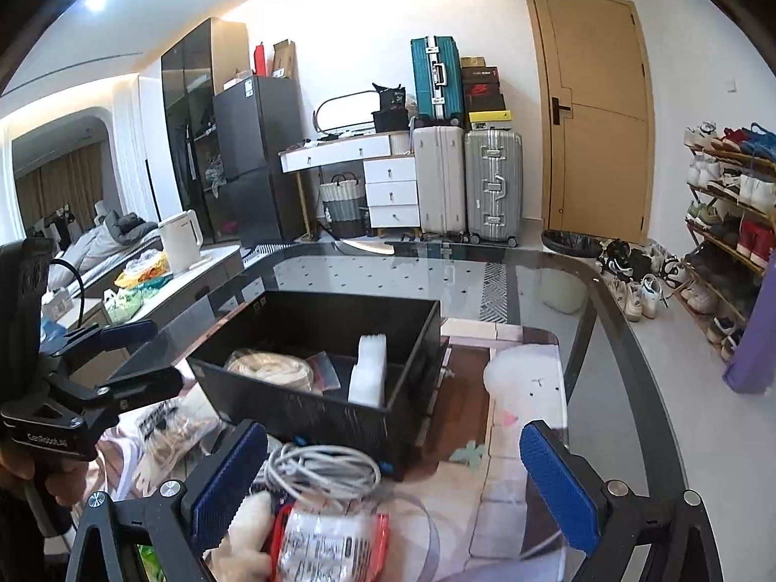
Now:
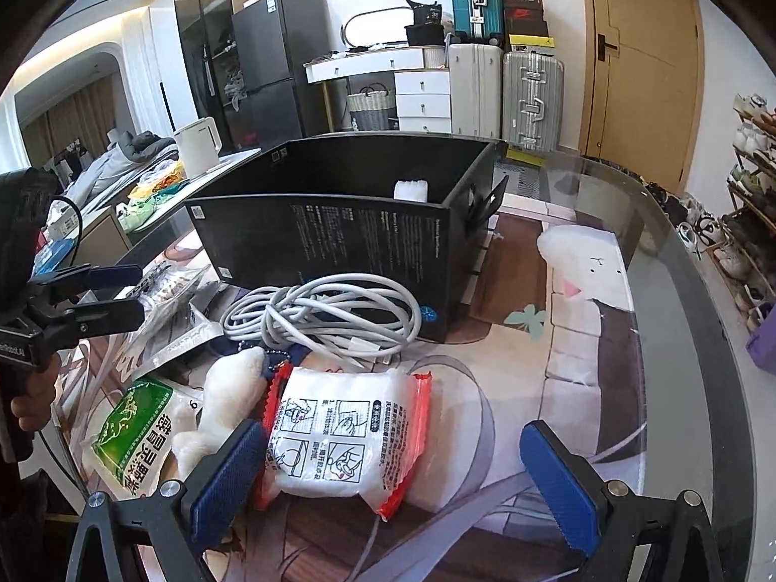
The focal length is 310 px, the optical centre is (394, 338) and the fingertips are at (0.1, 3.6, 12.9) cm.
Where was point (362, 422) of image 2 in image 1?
[339, 550]
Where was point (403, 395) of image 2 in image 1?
[367, 533]
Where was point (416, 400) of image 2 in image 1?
[378, 531]
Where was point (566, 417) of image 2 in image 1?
[496, 530]
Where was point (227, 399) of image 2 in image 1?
[248, 532]
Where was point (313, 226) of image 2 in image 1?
[296, 406]
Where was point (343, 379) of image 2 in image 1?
[326, 521]
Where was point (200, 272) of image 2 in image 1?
[203, 410]
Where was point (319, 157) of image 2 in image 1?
[294, 310]
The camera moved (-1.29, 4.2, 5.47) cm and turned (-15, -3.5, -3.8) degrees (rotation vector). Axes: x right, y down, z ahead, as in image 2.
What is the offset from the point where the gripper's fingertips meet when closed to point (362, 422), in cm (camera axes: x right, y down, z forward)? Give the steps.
In image 1: (339, 550)
Lens distortion: too large to triangulate
Depth ≈ 10.5 cm
Right of the camera = (x − centre x) × depth ÷ focal length = (362 − 394) × 10.5 ÷ 310 = -1.1 cm
Down from the camera = (y − centre y) × depth ÷ focal length = (422 − 338) × 10.5 ÷ 310 = 2.8 cm
Offset = (right, down, depth) − fingertips = (-1.1, 2.8, 10.5) − (0.1, 3.6, 12.9) = (-1.2, -0.8, -2.4) cm
If I closed now, would that point be between the fingertips? maybe
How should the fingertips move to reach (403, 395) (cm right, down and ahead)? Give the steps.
In image 1: (367, 533)
Lens distortion: too large to triangulate
Depth ≈ 11.6 cm
Right of the camera = (x − centre x) × depth ÷ focal length = (403 − 394) × 11.6 ÷ 310 = 0.3 cm
Down from the camera = (y − centre y) × depth ÷ focal length = (395 − 338) × 11.6 ÷ 310 = 2.1 cm
Offset = (right, down, depth) − fingertips = (0.3, 2.1, 11.6) − (0.1, 3.6, 12.9) = (0.2, -1.5, -1.3) cm
If I closed now, would that point be between the fingertips? maybe
